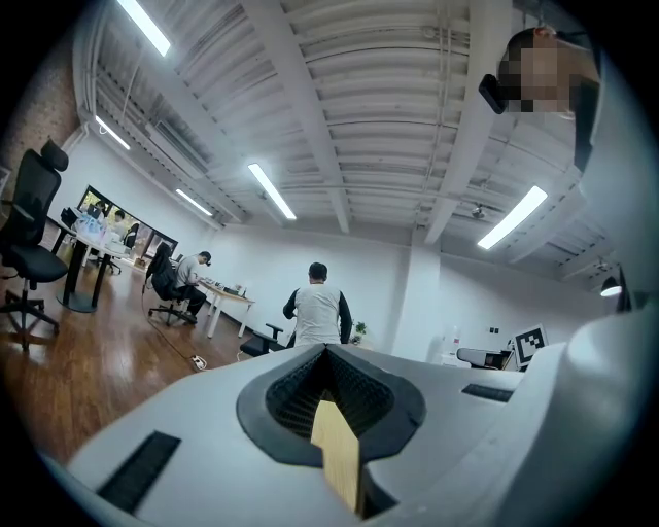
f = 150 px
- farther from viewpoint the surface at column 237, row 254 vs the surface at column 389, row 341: the surface at column 237, row 254
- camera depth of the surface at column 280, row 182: 2.72 m
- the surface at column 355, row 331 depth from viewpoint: 2.50 m
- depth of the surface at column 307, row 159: 2.05 m
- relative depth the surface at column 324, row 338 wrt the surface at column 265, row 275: -2.36 m
